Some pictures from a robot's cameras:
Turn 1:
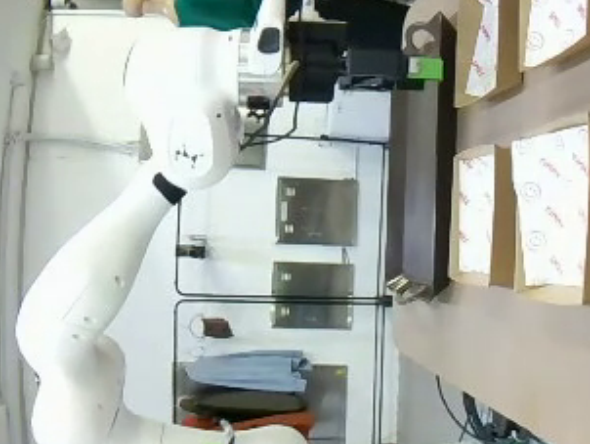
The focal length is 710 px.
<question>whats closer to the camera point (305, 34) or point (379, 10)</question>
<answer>point (305, 34)</answer>
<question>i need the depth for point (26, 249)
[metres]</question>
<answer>4.12 meters</answer>
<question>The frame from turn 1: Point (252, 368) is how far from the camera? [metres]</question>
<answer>4.10 meters</answer>
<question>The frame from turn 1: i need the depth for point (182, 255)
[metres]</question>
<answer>4.20 meters</answer>
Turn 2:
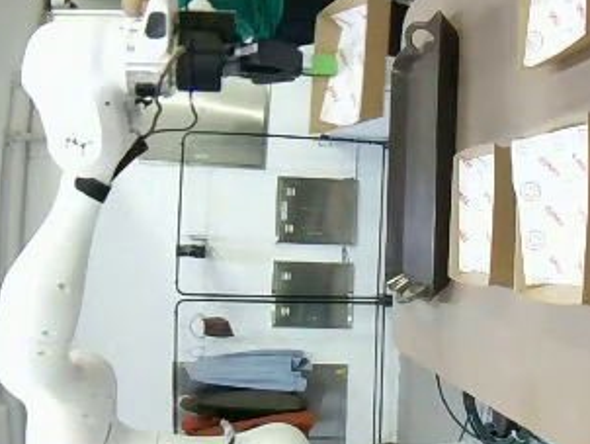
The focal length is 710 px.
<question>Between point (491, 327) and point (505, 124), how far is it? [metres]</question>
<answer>0.22 meters</answer>
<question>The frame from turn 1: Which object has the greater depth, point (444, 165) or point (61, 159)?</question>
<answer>point (61, 159)</answer>
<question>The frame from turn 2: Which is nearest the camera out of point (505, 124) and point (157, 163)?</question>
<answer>point (505, 124)</answer>
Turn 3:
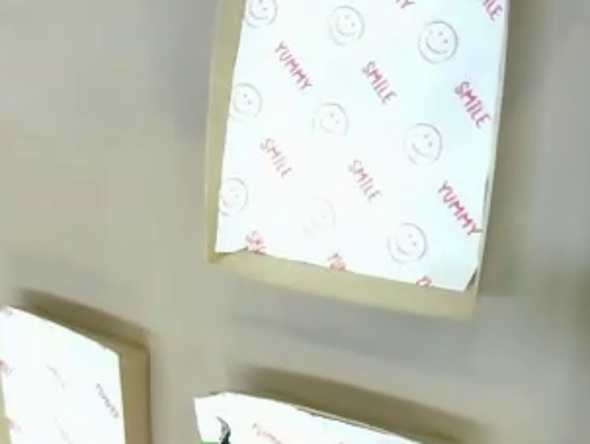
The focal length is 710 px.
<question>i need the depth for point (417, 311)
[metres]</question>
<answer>0.30 meters</answer>
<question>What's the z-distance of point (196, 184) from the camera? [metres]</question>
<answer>0.37 meters</answer>
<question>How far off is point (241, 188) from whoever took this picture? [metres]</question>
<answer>0.34 meters</answer>
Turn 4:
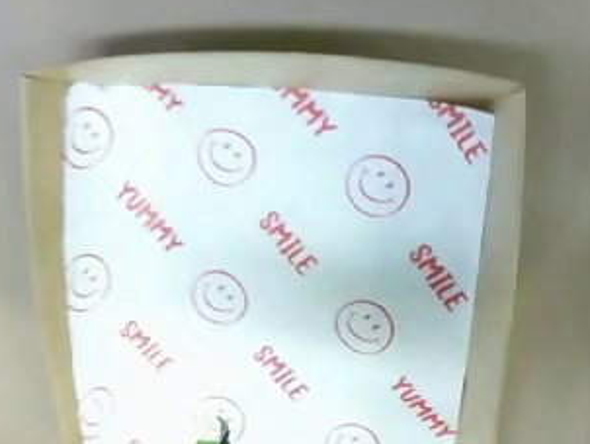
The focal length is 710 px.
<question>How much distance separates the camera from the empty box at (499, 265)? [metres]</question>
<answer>0.19 meters</answer>
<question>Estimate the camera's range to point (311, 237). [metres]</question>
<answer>0.21 meters</answer>
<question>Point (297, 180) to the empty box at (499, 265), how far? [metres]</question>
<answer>0.06 meters</answer>
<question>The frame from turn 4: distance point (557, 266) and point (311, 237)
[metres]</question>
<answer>0.07 meters</answer>
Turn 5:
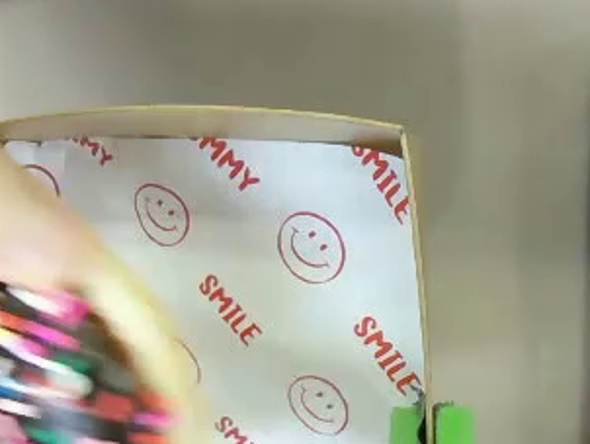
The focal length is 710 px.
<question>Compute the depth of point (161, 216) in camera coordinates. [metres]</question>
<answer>0.17 meters</answer>
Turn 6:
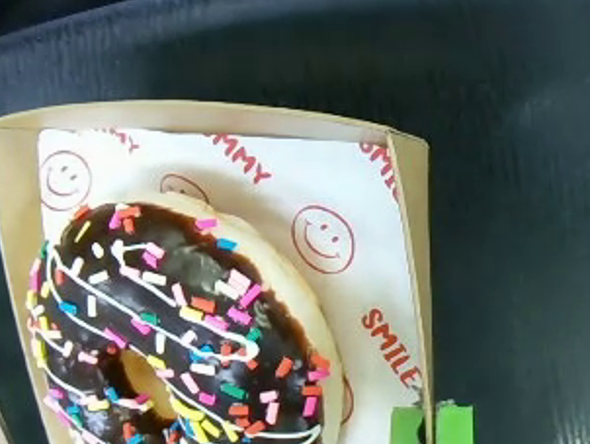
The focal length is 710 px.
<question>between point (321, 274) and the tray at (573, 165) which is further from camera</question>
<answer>the tray at (573, 165)</answer>
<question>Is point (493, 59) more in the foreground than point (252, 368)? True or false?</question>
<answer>false</answer>
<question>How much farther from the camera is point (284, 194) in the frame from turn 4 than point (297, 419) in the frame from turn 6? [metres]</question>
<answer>0.05 meters</answer>
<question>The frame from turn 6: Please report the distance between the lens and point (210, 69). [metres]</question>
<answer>0.24 meters</answer>
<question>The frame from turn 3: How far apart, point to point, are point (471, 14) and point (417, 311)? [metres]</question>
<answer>0.13 meters</answer>
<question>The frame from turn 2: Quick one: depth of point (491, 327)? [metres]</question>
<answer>0.74 meters</answer>
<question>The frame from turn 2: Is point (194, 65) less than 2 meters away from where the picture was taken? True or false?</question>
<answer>true</answer>
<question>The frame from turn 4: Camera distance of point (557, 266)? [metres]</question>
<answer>0.19 meters</answer>
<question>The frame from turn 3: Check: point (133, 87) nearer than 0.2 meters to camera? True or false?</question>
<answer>false</answer>
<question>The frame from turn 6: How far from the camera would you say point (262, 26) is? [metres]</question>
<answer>0.23 meters</answer>
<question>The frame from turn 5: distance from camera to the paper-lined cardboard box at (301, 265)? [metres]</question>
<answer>0.16 meters</answer>
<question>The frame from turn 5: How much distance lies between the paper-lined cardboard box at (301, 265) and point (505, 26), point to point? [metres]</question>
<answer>0.18 meters</answer>
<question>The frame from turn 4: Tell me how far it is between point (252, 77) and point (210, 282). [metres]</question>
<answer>0.07 meters</answer>
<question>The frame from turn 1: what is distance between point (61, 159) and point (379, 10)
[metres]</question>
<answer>2.19 meters</answer>
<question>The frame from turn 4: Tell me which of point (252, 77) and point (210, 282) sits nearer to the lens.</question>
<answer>point (252, 77)</answer>
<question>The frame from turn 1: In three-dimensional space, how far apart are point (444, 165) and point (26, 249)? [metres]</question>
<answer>3.72 meters</answer>
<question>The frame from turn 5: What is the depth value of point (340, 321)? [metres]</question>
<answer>0.16 meters</answer>
